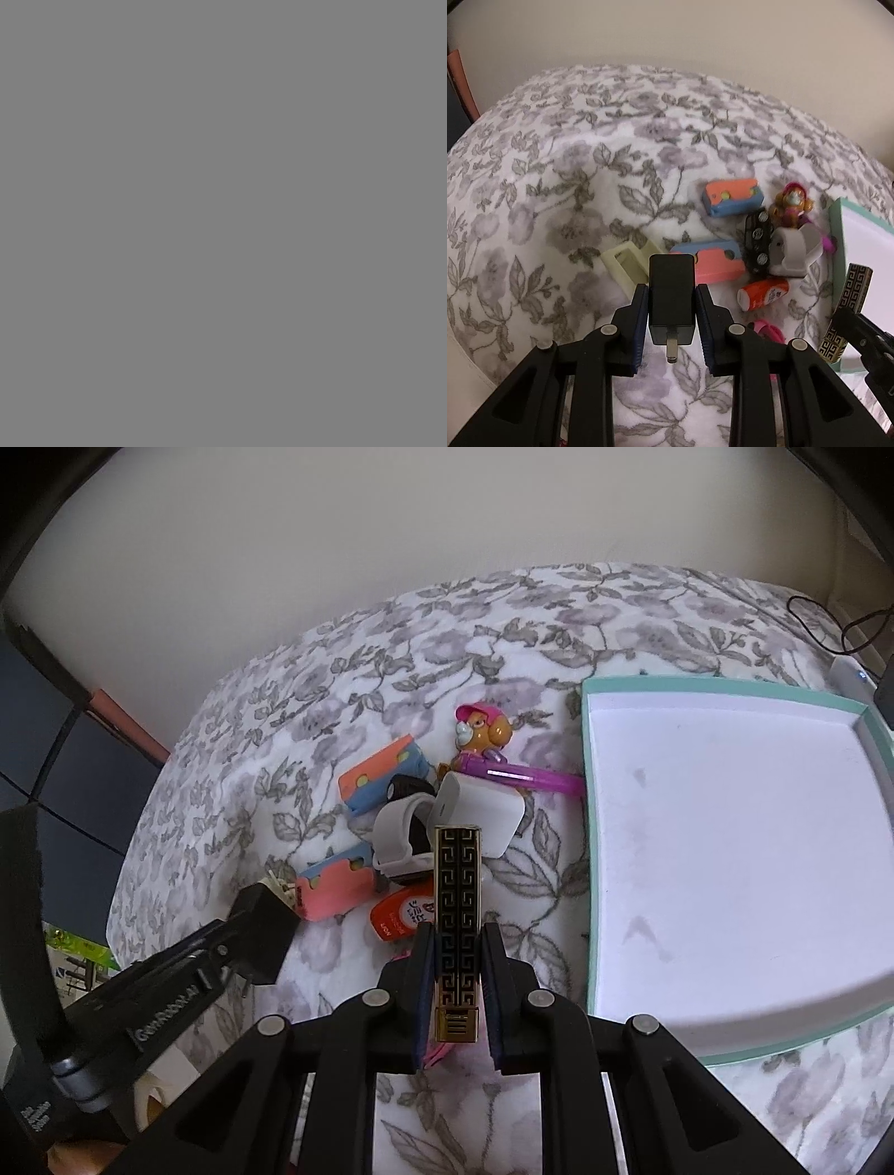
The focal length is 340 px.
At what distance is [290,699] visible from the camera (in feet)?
1.346

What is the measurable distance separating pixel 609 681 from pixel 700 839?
119 mm

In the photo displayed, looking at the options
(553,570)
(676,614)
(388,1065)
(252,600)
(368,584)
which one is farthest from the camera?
(252,600)

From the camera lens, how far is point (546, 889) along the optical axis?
0.190 metres

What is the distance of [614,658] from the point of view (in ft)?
0.769

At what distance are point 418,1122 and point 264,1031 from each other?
153 millimetres

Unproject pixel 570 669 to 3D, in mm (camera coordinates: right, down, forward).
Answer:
(97, -143, 248)

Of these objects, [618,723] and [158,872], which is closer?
[618,723]

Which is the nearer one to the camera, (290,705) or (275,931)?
(275,931)

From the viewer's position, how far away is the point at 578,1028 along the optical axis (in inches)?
2.53

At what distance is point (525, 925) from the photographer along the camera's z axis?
18.6 centimetres

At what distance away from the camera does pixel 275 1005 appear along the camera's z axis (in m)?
0.218

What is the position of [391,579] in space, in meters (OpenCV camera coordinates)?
(-0.098, -0.415, 0.424)

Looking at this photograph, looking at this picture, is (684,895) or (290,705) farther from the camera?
(290,705)

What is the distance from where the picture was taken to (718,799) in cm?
16.6

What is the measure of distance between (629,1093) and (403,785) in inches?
7.96

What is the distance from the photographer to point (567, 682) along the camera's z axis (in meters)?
0.245

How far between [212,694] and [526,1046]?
91.2 cm

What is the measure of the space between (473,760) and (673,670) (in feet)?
0.622

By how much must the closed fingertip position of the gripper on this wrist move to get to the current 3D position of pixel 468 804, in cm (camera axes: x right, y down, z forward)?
(0.7, -5.6, 4.3)

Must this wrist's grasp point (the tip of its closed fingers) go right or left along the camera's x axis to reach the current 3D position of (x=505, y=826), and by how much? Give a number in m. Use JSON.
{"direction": "right", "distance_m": 0.027}

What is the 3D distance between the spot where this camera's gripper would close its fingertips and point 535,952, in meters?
0.069

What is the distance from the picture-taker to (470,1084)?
0.155 meters

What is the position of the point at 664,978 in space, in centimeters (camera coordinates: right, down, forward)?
(10.9, 7.0, 14.3)

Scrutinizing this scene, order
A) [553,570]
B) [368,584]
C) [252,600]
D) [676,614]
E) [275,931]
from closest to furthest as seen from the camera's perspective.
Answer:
[275,931] → [676,614] → [553,570] → [368,584] → [252,600]

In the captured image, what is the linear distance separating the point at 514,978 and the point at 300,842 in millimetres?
242

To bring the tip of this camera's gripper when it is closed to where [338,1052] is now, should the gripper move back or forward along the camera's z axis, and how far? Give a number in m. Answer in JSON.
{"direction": "back", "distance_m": 0.072}
